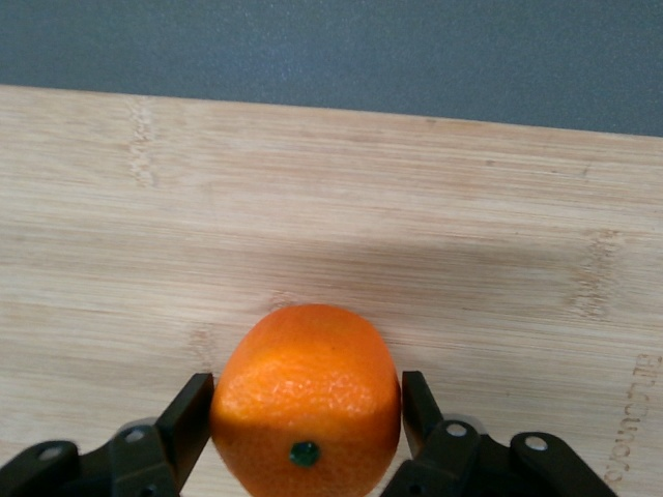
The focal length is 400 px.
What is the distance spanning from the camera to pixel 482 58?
154 mm

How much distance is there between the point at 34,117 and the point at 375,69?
0.136 meters

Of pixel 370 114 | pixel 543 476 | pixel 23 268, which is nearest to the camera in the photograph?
pixel 543 476

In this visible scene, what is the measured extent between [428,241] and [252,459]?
0.099 meters

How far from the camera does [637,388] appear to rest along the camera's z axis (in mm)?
168

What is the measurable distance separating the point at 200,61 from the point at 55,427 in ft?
0.603

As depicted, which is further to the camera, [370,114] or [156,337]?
[156,337]

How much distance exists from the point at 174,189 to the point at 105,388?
3.99 inches

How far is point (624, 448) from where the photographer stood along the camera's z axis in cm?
17.5

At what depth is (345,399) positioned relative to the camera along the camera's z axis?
0.120 meters

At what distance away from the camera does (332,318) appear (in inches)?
5.67

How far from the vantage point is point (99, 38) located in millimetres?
160

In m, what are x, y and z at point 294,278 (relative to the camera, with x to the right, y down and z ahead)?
(-0.016, 0.010, 0.165)

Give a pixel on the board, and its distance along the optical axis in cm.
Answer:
(310, 186), 15.7 cm

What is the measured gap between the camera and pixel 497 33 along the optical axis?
0.152 metres

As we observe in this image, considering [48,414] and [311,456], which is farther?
[48,414]

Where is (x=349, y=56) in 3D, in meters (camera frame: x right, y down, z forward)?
(0.006, -0.077, 0.157)

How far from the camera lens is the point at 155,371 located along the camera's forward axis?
7.13 inches
